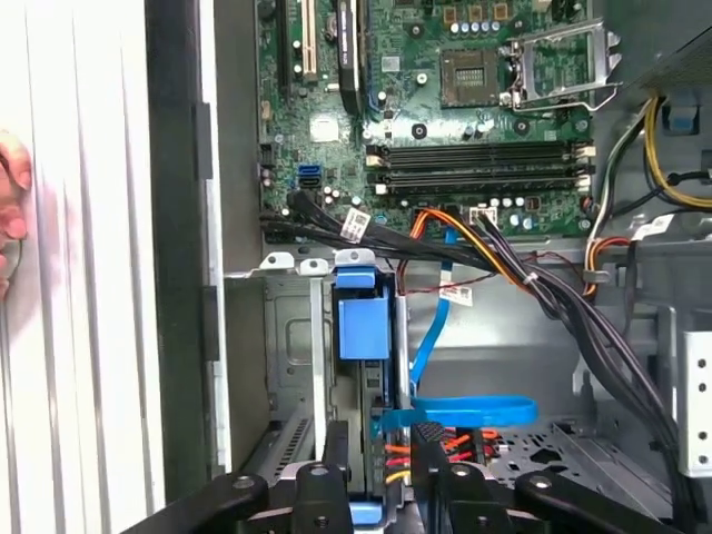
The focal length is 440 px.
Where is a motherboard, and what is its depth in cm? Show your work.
Pixel: (394, 114)
Opposite edges: (259, 119), (590, 119)
Apparent size = 590 - 259 = 331 px
Real size ≈ 24.4 cm
Distance = focal length × real size / apparent size = 440 × 24.4 / 331 = 32.4 cm
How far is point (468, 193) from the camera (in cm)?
32.0
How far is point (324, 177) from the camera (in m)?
0.33
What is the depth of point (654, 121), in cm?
29.9
